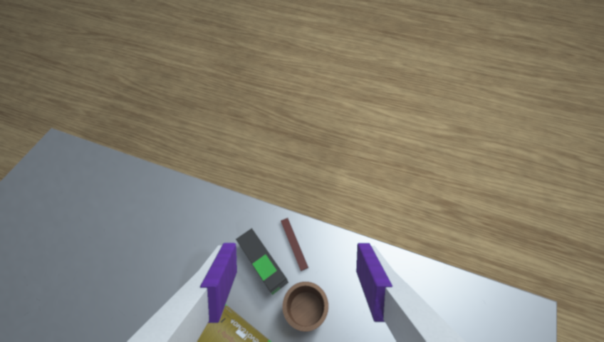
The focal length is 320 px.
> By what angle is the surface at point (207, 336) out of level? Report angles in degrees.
6°
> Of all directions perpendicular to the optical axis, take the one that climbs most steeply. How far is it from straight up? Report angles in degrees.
60°
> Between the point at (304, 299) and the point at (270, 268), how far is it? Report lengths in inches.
2 inches
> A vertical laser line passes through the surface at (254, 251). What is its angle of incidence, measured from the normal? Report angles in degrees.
0°
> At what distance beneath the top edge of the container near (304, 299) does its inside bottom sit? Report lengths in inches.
1 inch
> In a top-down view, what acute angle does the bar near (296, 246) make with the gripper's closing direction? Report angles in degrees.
68°
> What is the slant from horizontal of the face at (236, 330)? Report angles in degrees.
43°
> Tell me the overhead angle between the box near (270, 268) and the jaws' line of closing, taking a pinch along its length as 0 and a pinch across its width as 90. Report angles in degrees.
54°
